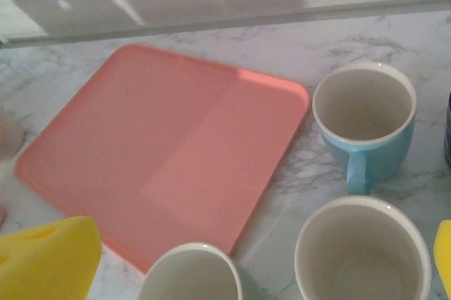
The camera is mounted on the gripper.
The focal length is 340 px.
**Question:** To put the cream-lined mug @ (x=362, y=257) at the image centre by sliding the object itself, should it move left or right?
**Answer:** left

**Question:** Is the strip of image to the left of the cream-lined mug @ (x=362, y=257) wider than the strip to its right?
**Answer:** yes

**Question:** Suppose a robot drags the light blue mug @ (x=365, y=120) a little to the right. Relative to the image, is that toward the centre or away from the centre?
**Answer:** away from the centre

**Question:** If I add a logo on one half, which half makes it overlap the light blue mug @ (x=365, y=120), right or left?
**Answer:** right

